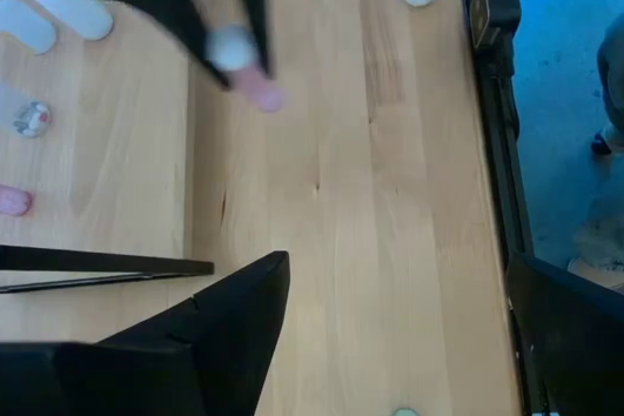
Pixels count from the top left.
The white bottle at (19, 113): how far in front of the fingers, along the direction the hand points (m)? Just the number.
0.231
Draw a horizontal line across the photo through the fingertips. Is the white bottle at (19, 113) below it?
no
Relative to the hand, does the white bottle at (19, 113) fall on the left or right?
left
